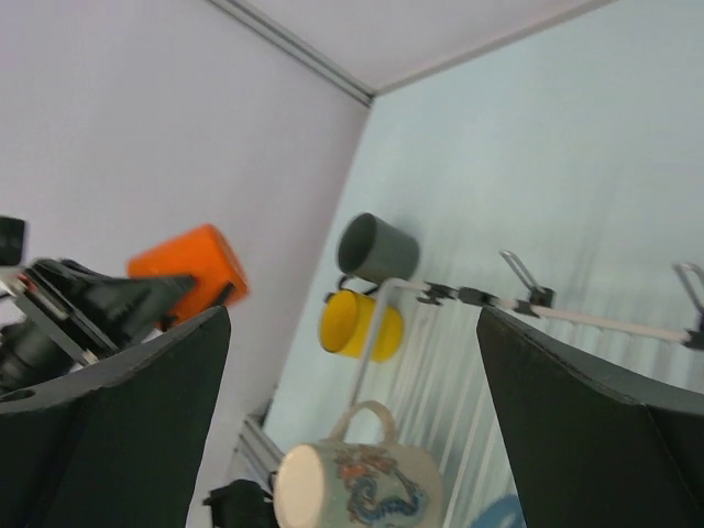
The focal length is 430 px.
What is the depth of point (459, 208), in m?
0.583
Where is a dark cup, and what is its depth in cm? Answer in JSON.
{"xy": [375, 252], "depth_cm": 55.7}
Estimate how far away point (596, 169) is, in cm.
43.9
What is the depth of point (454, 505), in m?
0.447
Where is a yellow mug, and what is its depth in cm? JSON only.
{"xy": [345, 319], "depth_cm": 58.2}
